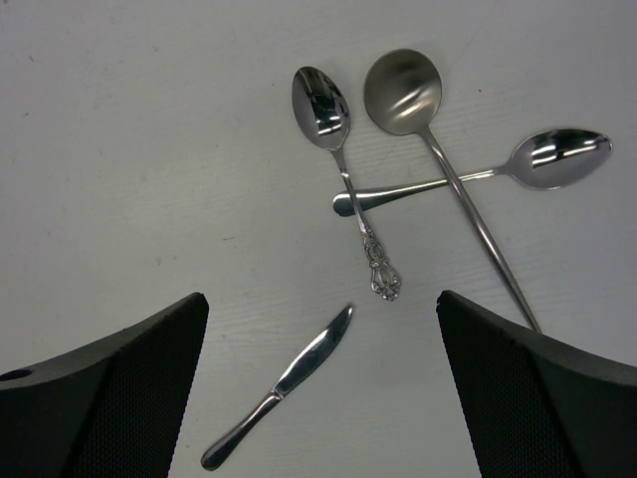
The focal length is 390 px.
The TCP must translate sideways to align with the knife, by 1.2 cm left.
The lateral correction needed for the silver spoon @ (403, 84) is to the right.
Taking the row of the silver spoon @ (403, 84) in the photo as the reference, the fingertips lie below it.
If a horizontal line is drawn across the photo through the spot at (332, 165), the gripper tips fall below it.
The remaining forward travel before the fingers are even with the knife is 4.0 cm.
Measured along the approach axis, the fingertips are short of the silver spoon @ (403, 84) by 14.3 cm.
